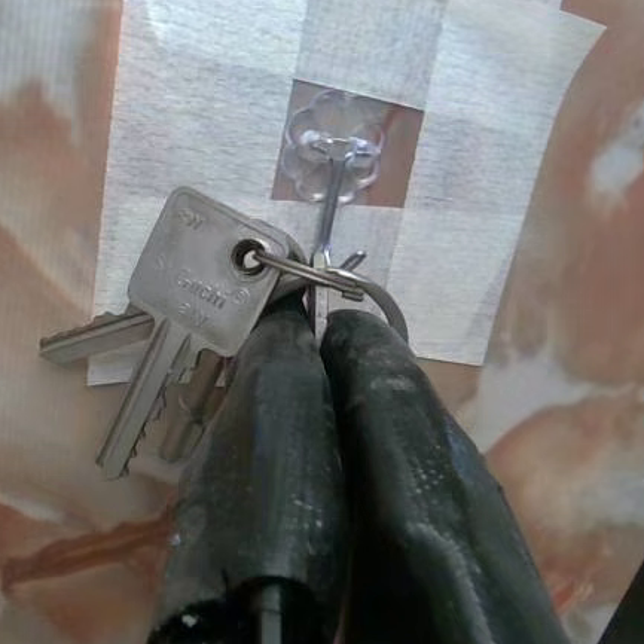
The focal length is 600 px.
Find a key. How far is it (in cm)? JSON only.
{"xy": [197, 278], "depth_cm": 10.3}
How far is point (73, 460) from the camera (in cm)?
13.2
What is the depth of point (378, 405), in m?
0.068
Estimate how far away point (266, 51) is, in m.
0.112
